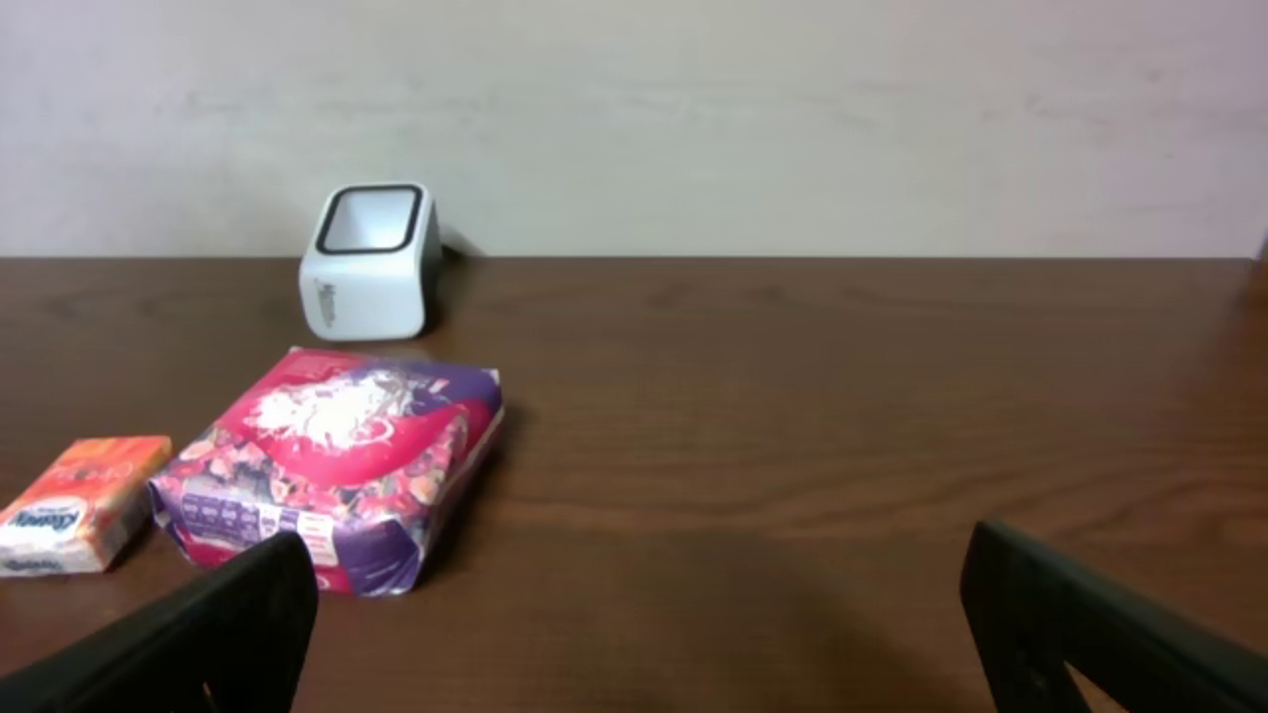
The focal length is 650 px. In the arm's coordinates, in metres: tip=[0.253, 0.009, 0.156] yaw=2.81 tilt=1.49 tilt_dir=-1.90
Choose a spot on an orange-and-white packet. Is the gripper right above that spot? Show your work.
Orange-and-white packet: pixel (76, 515)
Where the gripper would land: below the image
Gap right in the image ≈ -0.260 m
Gap up in the image ≈ 0.152 m
Image right, in the arm's axes = (cos(yaw), sin(yaw)) = (cos(2.81), sin(2.81)) = (-0.946, 0.326)
Image up, in the arm's axes = (-sin(yaw), cos(yaw)) = (-0.326, -0.946)
Move = gap right · image right + gap up · image up = -0.260 · (-0.946, 0.326) + 0.152 · (-0.326, -0.946) = (0.196, -0.229) m
New position = tip + move = (0.253, 0.009) + (0.196, -0.229) = (0.449, -0.220) m
Length of the move = √(0.196² + (-0.229)²) = 0.301 m
Lined up (within 0.02 m)? 0.301 ≥ 0.02, so no
